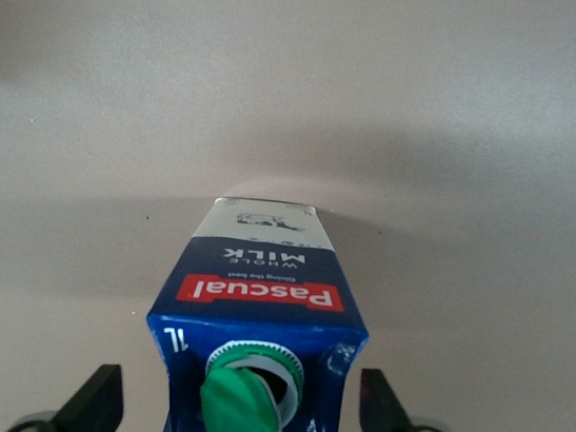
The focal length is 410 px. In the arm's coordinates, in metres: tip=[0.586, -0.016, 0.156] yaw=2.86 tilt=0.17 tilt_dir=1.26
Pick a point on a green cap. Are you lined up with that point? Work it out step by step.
Green cap: at (237, 406)
Where the gripper would land: (241, 390)
Offset right in the image ~ 0.003 m
Offset up in the image ~ 0.027 m (as if seen from straight overhead; perspective puts the point's pixel below the landing spot)
Image right, in the arm's axes = (cos(yaw), sin(yaw)) = (cos(2.86), sin(2.86)) = (-0.961, 0.278)
Image up, in the arm's axes = (-sin(yaw), cos(yaw)) = (-0.278, -0.961)
Move = offset right * image right + offset up * image up = 0.003 * (-0.961, 0.278) + 0.027 * (-0.278, -0.961) = (-0.010, -0.025) m
Goal = tip + move = (0.586, -0.016) + (-0.010, -0.025) = (0.576, -0.041) m
Length of the move = sqrt((-0.010)**2 + (-0.025)**2) = 0.027 m
Lined up (within 0.02 m)? 0.027 >= 0.02, so no
